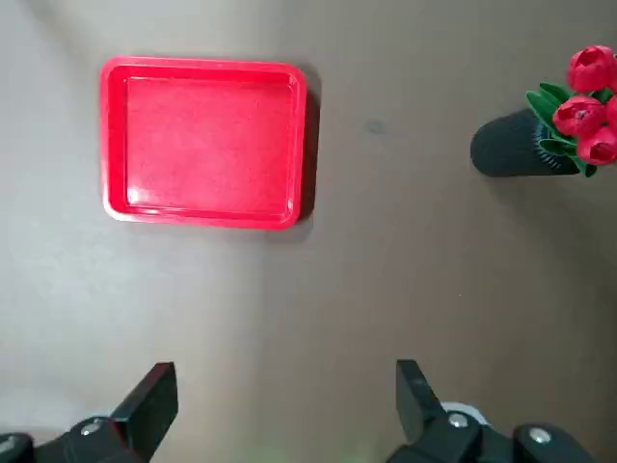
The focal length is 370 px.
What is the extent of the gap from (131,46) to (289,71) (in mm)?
274

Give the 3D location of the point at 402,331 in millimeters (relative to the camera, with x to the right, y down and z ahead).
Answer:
(165, 175, 663)

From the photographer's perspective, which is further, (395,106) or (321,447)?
(321,447)

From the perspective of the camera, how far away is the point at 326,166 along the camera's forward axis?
0.631 m

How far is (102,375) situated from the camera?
69.0cm

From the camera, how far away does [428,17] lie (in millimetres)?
596

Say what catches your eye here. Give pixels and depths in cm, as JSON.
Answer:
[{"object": "red tray", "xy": [202, 143], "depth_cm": 63.1}]

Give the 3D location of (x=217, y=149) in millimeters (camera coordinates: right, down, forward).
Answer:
(-157, -141, 631)

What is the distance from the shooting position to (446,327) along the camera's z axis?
0.660 m

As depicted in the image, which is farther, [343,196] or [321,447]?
[321,447]

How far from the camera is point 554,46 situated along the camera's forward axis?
59.6cm

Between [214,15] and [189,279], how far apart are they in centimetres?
44.4

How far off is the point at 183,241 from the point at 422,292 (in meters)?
0.429

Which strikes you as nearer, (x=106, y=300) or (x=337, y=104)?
(x=337, y=104)

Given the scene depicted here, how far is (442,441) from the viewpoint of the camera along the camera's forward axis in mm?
88

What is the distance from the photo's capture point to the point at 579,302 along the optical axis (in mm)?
647

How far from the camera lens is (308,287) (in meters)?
0.658

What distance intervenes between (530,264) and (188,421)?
2.236ft
